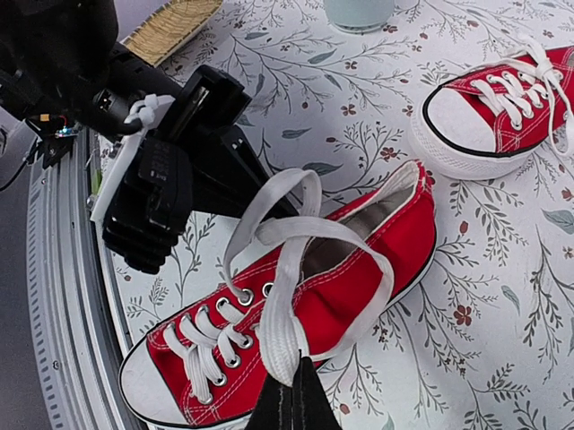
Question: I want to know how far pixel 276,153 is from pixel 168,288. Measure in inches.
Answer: ~5.8 in

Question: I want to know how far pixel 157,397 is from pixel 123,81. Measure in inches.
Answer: ~7.7 in

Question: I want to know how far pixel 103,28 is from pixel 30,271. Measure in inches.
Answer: ~14.1 in

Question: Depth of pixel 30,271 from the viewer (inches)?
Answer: ~11.8 in

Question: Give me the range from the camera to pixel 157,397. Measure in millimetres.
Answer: ~162 mm

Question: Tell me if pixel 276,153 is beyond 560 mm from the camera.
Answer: no

